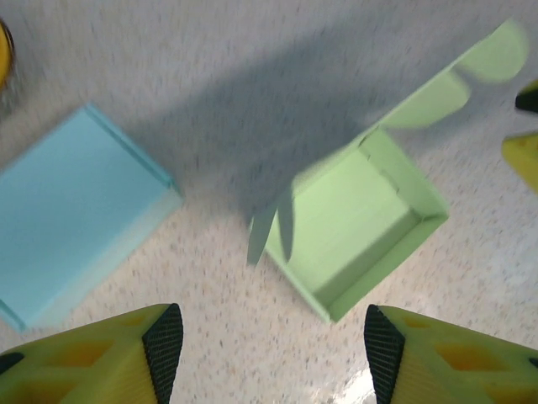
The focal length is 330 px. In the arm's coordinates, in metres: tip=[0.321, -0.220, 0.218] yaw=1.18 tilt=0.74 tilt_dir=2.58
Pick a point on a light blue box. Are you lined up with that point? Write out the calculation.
Light blue box: pixel (76, 211)
Spot straight below the gripper: (238, 298)
Gap right in the image ≈ -0.129 m
Gap up in the image ≈ 0.065 m
Image right, in the arm's axes = (cos(yaw), sin(yaw)) = (cos(1.18), sin(1.18)) = (0.381, 0.925)
Image up, in the arm's axes = (-sin(yaw), cos(yaw)) = (-0.925, 0.381)
Move = gap right · image right + gap up · image up = -0.129 · (0.381, 0.925) + 0.065 · (-0.925, 0.381) = (-0.109, -0.095) m
New position = tip + move = (0.321, -0.220) + (-0.109, -0.095) = (0.212, -0.315) m
Length of the move = √((-0.109)² + (-0.095)²) = 0.145 m
Lined up (within 0.02 m)? 0.145 ≥ 0.02, so no
